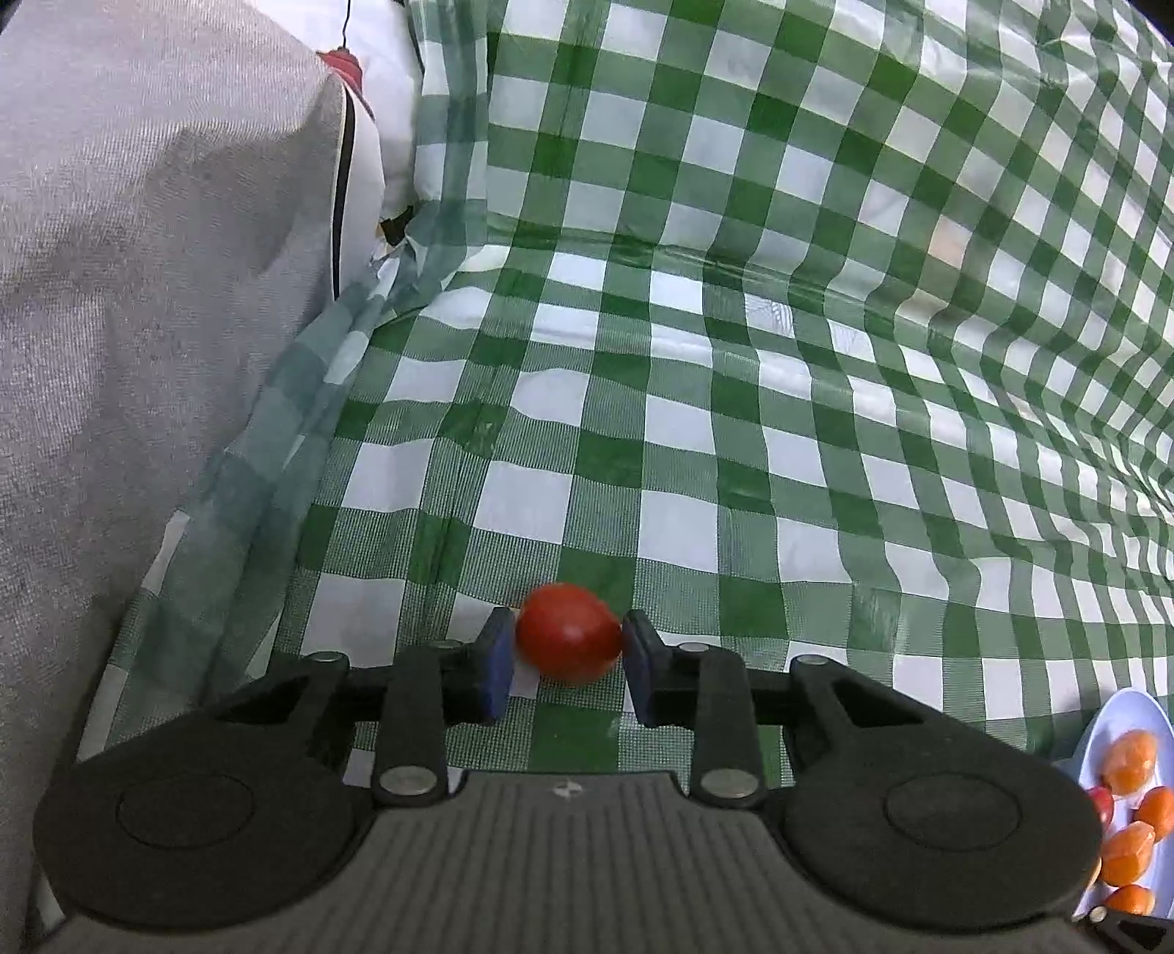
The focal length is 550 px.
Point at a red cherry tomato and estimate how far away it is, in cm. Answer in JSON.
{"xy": [569, 633], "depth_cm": 14.2}
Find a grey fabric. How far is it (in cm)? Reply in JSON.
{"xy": [131, 293], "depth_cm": 10.5}
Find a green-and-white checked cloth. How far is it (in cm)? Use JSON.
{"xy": [732, 454], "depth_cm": 24.0}
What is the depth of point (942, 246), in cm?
28.6
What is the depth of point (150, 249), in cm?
10.6
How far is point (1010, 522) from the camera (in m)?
0.255
